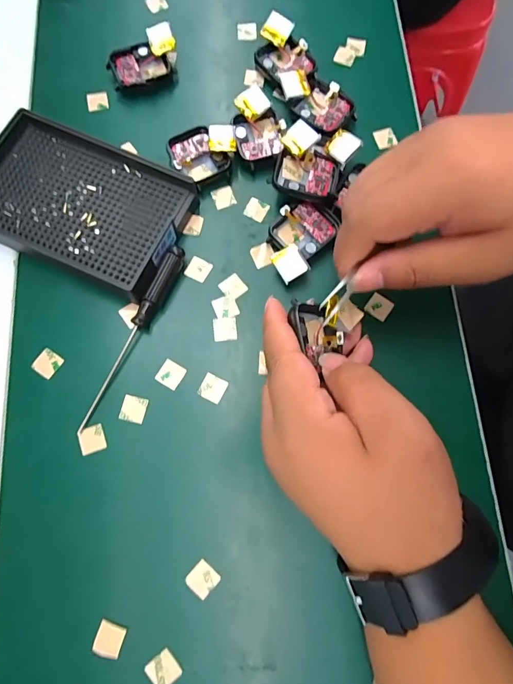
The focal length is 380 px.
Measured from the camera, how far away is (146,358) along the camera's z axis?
251 mm

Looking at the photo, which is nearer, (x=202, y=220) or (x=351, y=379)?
(x=351, y=379)

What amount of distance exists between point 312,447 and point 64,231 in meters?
0.216

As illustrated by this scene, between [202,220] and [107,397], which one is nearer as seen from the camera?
[107,397]

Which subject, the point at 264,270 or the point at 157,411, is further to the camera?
the point at 264,270

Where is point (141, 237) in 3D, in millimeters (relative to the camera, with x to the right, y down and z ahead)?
(-77, -69, 261)

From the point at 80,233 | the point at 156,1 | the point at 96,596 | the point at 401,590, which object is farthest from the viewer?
the point at 156,1

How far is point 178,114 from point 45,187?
0.387ft

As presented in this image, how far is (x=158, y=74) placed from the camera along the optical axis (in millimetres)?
310

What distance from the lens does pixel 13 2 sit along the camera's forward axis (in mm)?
363

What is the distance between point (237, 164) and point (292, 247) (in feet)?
0.274

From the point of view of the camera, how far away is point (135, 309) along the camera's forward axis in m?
0.257

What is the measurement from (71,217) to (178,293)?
0.286 ft

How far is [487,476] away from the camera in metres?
0.231

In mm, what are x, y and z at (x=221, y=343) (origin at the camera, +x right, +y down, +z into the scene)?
(-23, 1, 254)

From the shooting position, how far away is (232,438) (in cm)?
23.7

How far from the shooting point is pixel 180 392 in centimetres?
24.3

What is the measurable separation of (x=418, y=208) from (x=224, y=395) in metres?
0.149

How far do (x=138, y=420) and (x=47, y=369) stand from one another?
2.70 inches

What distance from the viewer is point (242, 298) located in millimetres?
264

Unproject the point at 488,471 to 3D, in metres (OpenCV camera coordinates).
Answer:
(0.142, 0.079, 0.232)

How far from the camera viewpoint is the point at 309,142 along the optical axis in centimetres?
26.9

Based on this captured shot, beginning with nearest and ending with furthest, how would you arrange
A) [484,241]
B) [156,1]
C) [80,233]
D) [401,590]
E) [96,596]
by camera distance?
[401,590] → [484,241] → [96,596] → [80,233] → [156,1]
